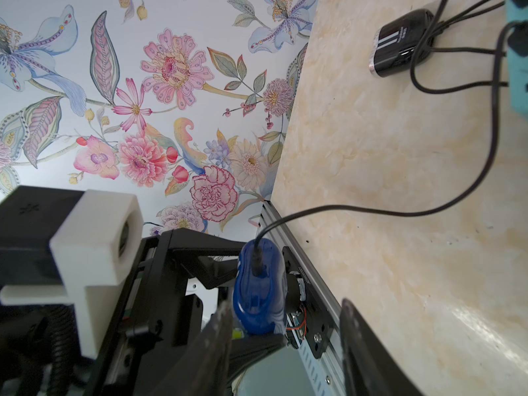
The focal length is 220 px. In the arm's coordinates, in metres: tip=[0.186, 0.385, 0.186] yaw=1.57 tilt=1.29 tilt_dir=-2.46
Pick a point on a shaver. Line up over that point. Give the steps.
Shaver: at (258, 291)
Where the gripper would land: (503, 304)
Error right in the image ≈ -0.037 m
Error up in the image ≈ 0.008 m
Image right, in the arm's axes = (cos(yaw), sin(yaw)) = (cos(1.57), sin(1.57)) = (0.001, 1.000)
Image up, in the arm's axes = (-sin(yaw), cos(yaw)) = (-1.000, 0.001)
Move = error right * image right + error up * image up = -0.037 * (0.001, 1.000) + 0.008 * (-1.000, 0.001) = (-0.008, -0.037) m
Target = tip + move = (0.186, 0.385) + (-0.008, -0.037) = (0.178, 0.348) m
Length of the move = sqrt((-0.008)^2 + (-0.037)^2) = 0.038 m
Lined up already (within 0.02 m)? 0.038 >= 0.02, so no
